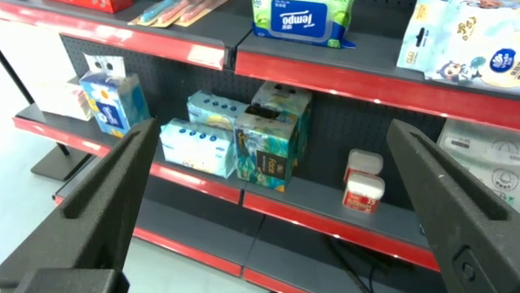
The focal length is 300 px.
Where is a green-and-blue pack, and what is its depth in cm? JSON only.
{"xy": [302, 5], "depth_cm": 48.8}
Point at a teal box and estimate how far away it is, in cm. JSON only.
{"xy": [115, 94], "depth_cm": 77.5}
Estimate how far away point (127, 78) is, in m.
0.795
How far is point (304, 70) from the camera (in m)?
0.490
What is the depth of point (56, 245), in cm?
7.0
